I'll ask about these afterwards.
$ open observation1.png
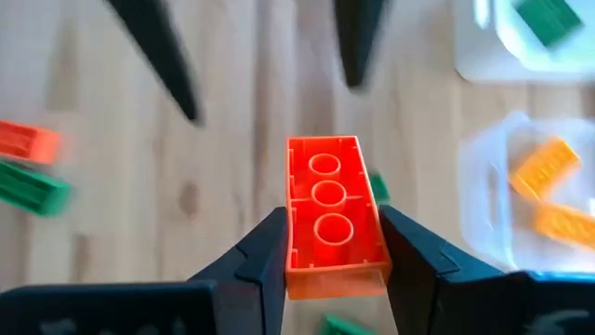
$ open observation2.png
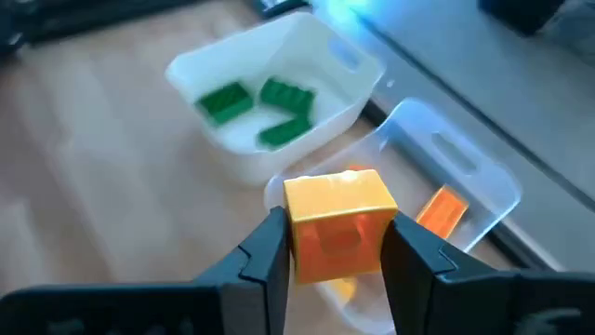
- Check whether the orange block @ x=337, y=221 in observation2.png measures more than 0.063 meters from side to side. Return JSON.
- {"answer": false}
